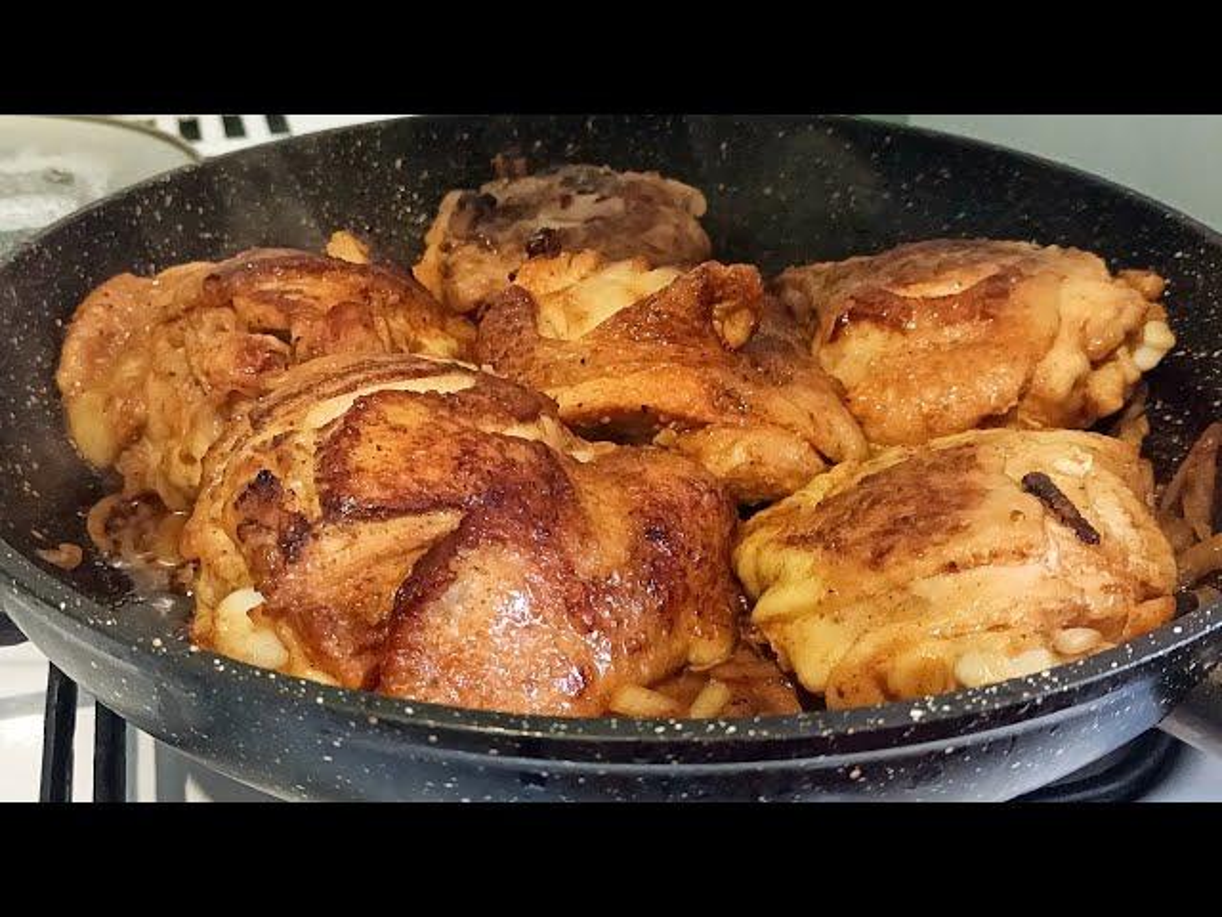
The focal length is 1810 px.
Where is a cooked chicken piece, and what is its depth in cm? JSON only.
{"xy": [455, 543], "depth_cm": 41.2}
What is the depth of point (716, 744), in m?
0.36
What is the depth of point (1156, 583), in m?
0.43
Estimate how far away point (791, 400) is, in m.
0.49
